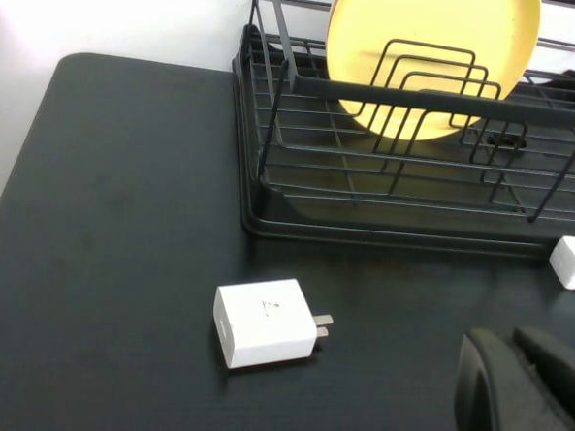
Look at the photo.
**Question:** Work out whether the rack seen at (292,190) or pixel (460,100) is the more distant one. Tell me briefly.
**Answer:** The rack seen at (292,190) is the more distant one.

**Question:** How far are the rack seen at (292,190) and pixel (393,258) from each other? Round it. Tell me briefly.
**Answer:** Roughly 10 cm in a straight line.

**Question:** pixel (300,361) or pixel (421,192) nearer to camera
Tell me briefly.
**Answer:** Pixel (300,361) sits closer.

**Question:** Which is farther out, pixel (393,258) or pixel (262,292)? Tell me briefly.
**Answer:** I'd go with pixel (393,258).

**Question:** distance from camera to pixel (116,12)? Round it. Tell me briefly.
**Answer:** I'd say 71 cm.

